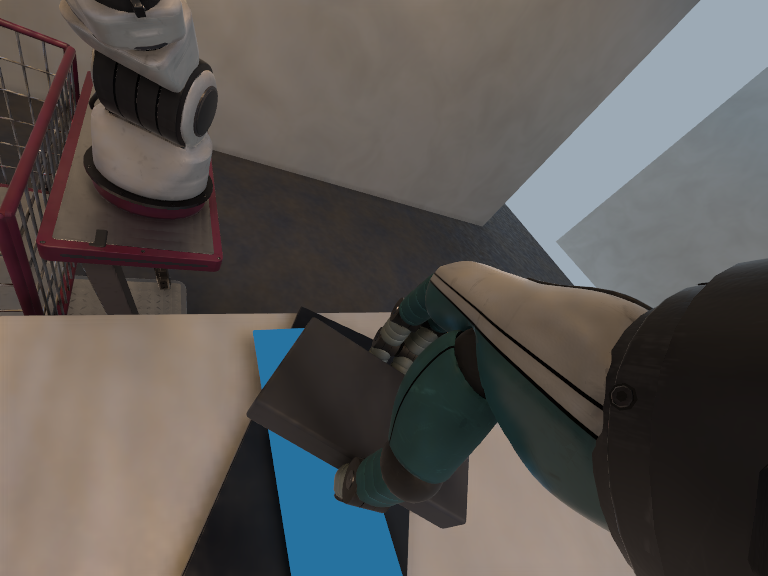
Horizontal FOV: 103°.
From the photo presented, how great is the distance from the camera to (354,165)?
259.5 cm

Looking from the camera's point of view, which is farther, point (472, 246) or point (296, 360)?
point (472, 246)

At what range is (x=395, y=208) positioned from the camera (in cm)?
301.7

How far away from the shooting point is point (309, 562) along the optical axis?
313 millimetres

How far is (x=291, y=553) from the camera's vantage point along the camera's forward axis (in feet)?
1.017

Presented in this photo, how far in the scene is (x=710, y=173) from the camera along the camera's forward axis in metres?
4.157

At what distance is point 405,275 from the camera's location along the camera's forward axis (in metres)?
2.369

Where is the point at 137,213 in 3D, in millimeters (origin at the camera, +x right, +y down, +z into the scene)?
(-396, -120, 491)

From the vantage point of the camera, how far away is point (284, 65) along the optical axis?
1856 millimetres

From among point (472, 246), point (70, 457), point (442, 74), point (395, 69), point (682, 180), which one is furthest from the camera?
point (682, 180)

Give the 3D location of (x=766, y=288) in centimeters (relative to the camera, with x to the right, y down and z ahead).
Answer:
(4.7, 0.0, 3.8)

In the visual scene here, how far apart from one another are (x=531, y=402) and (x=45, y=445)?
439 millimetres

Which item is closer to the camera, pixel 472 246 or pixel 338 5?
pixel 338 5

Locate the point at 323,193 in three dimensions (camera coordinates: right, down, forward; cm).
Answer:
(-49.3, -77.0, 249.2)

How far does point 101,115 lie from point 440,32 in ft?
7.467

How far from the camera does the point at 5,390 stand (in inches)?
11.79

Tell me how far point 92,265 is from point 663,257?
6.095 m

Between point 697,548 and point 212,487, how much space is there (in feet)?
1.378

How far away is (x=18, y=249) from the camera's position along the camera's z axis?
0.400m

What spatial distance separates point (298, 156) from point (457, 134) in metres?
1.405

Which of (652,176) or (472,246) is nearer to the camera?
(472,246)

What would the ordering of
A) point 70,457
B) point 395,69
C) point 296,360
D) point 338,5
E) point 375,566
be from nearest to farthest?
point 296,360
point 70,457
point 375,566
point 338,5
point 395,69

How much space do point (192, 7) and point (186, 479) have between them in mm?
2139
